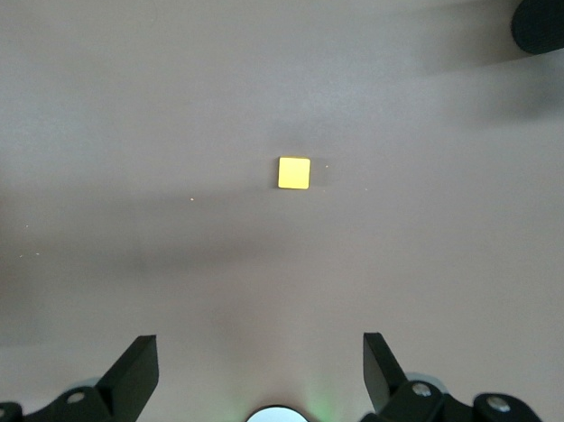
For my depth test, please say which of the surface at (156, 322) and the surface at (296, 12) is the farther object. Tell me briefly.

I think the surface at (156, 322).

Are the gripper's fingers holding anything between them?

No, nothing is held.

What depth does the camera see the surface at (109, 219) at? Tell me briefly.

Looks like 63.9 cm.

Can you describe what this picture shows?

A plain grey surface with a small yellow block on it, two black gripper fingers at the bottom corners, a round pale shape at the bottom edge and a dark rounded object at the top right.

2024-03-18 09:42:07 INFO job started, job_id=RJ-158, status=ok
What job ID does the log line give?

The job ID is RJ-158.

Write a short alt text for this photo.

A robot gripper's view of a small, brightly coloured block on a plain grey surface.

